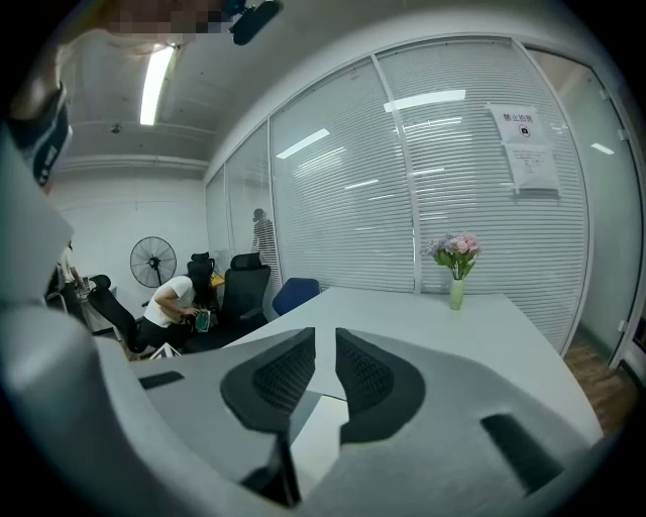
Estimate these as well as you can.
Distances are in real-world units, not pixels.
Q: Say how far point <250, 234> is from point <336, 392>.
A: 1.64 metres
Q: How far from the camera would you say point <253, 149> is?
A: 1.38 metres
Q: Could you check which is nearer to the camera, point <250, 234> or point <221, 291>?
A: point <250, 234>
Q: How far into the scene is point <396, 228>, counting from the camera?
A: 0.76 metres
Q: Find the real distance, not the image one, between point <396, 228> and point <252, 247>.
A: 1.43 metres
